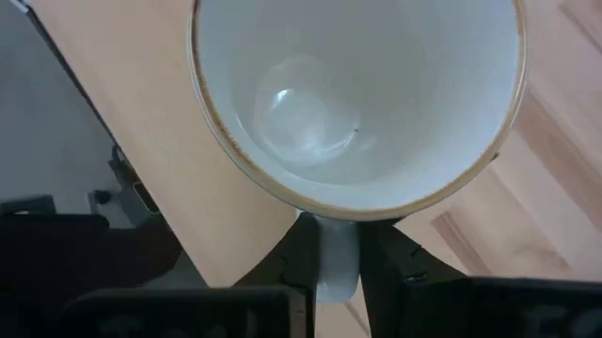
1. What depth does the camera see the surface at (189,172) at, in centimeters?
22.1
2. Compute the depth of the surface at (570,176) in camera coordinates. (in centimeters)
32.0
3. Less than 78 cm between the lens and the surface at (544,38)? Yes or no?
yes
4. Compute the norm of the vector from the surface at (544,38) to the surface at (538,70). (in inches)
1.4
